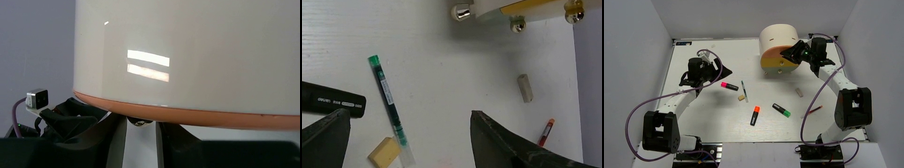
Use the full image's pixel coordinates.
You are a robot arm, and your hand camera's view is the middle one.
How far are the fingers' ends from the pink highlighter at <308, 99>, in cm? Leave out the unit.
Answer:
13.1
